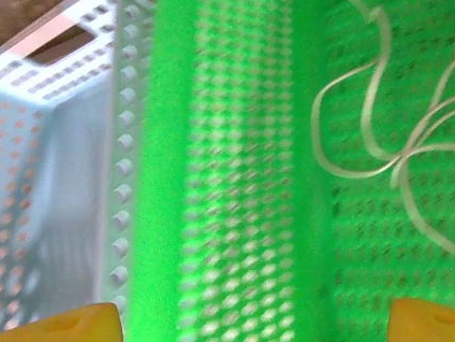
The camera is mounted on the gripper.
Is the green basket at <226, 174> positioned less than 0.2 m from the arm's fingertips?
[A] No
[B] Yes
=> B
